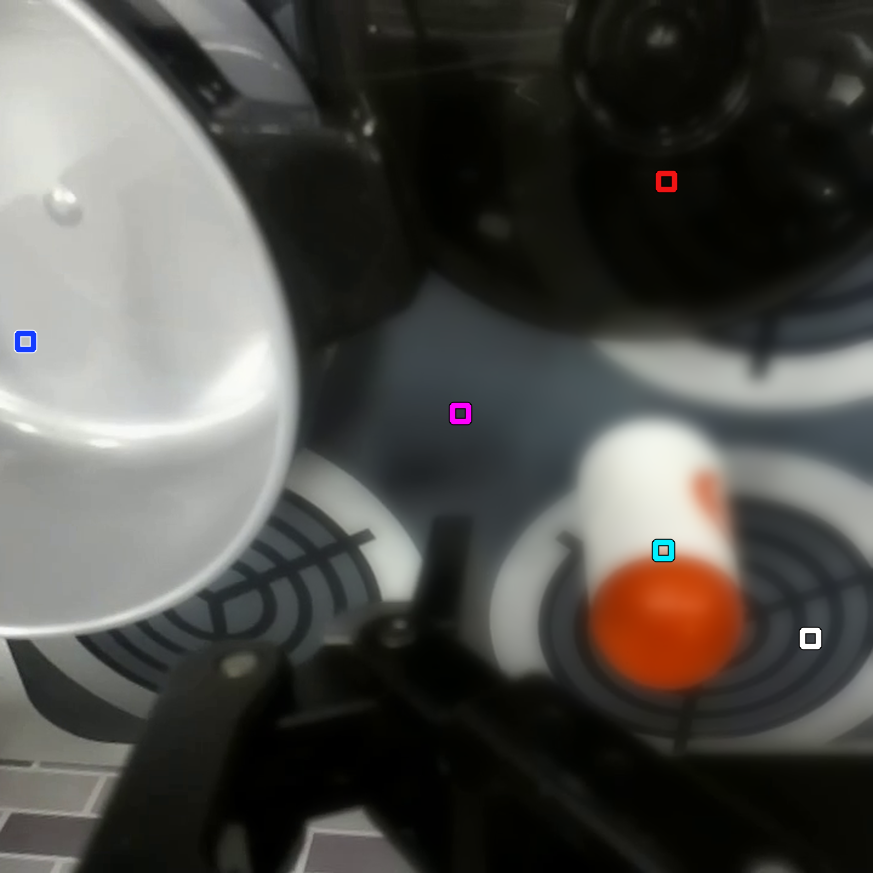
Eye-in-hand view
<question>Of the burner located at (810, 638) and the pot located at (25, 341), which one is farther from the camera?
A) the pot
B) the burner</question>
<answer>B) the burner</answer>
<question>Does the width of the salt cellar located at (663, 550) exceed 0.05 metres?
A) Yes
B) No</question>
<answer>B) No</answer>
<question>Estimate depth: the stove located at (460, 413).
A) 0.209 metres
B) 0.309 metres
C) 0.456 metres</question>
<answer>A) 0.209 metres</answer>
